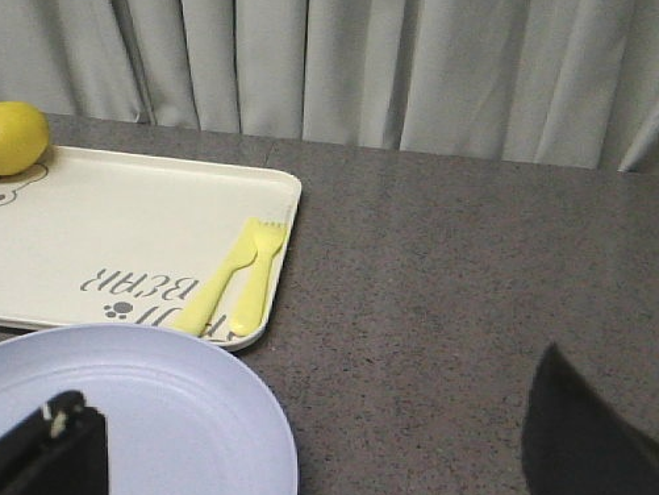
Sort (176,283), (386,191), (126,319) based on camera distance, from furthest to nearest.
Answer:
(386,191) > (176,283) > (126,319)

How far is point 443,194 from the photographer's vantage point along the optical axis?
66.0 cm

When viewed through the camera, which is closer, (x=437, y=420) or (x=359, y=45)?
(x=437, y=420)

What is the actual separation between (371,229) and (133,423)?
0.951ft

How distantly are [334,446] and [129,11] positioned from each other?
523 millimetres

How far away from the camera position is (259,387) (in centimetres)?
36.7

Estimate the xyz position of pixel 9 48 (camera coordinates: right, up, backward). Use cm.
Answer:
(-36.0, 22.4, -72.1)

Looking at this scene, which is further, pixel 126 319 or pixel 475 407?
pixel 126 319

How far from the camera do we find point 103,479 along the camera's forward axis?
0.113 metres

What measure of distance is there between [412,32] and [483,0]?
73 mm

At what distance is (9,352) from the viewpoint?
1.242ft

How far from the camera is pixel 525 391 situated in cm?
43.0

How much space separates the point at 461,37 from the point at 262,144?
0.774ft

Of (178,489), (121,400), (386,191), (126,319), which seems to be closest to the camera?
(178,489)

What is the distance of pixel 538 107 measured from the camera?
70.7cm

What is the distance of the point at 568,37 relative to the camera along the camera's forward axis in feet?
2.154

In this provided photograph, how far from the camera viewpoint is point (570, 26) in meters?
0.651

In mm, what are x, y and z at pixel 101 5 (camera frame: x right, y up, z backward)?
(-235, 249, -666)

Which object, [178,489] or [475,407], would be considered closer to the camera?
[178,489]

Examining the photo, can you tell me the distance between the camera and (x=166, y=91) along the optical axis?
2.389 feet

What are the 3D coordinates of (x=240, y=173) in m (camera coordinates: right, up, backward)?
(-0.089, 0.074, -0.642)

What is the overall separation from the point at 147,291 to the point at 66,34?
0.395 meters

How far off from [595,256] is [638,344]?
0.117m
